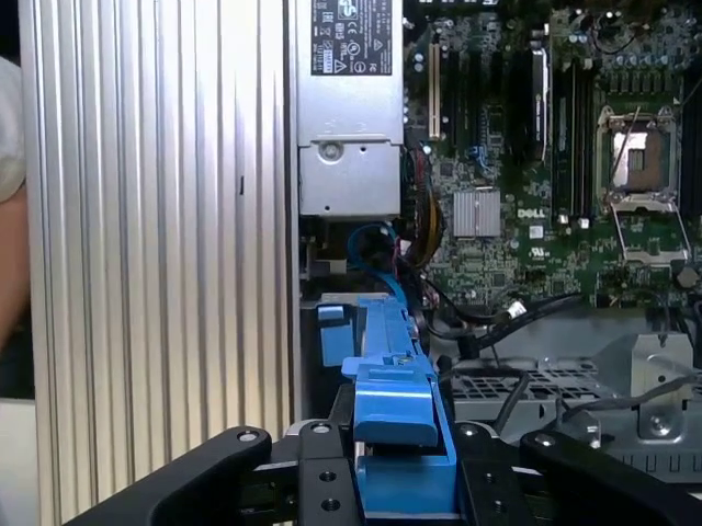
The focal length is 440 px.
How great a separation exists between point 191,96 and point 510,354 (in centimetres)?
41.1

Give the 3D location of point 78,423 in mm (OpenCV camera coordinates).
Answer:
(-285, 163, 447)

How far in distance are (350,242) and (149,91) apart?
0.27 metres

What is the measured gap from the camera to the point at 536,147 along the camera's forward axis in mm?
338

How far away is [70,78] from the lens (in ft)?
1.41

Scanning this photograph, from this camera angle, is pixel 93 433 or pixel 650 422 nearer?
pixel 650 422

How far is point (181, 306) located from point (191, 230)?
0.08 meters

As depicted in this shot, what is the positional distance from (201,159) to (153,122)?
61 millimetres

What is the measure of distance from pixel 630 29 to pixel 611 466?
0.45 m

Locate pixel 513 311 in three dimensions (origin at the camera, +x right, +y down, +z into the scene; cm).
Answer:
(15.2, 4.1, 40.5)

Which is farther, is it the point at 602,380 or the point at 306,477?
the point at 602,380

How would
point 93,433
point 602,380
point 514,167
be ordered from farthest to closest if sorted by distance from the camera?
point 93,433 > point 514,167 > point 602,380

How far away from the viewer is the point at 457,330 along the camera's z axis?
0.42 metres

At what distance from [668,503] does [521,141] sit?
32.3 centimetres

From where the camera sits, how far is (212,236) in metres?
0.44

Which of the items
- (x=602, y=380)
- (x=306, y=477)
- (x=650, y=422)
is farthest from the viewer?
(x=602, y=380)

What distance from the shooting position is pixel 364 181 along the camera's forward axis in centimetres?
27.0

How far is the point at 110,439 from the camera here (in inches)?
17.66

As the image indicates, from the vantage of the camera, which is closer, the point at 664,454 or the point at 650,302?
the point at 664,454

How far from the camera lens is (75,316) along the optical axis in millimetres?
442

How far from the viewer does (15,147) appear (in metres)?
0.49

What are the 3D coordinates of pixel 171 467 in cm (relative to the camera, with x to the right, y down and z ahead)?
(-3.9, 4.3, 9.2)

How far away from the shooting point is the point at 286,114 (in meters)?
0.27
